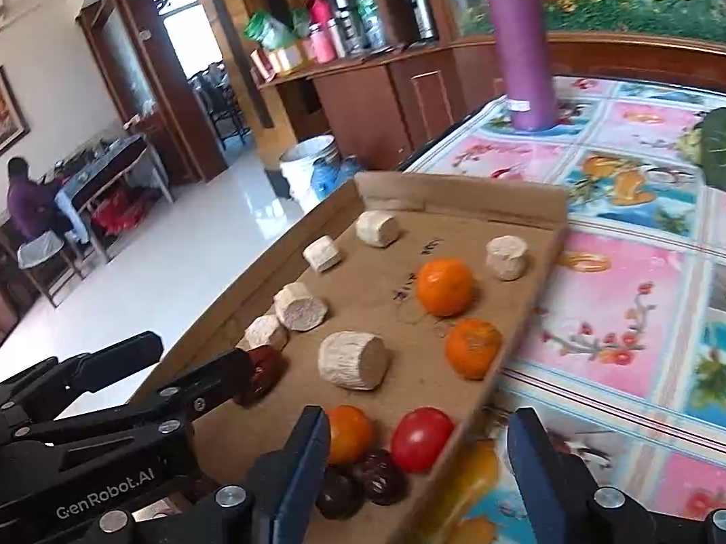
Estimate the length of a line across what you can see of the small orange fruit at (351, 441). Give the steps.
Actual size ~ 2.8 cm
Endpoints: (350, 405), (353, 463)
Size in the image = sqrt((353 - 350)**2 + (463 - 405)**2) = 58 px
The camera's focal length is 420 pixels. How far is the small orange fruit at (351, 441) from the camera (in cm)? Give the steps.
Depth = focal length * actual size / size in the image = 420 * 2.8 / 58 = 20.3 cm
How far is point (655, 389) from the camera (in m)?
0.19
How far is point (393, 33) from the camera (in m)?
1.34
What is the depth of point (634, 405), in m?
0.19
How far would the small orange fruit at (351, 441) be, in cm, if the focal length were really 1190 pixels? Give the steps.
Depth = focal length * actual size / size in the image = 1190 * 2.8 / 58 = 57.4 cm
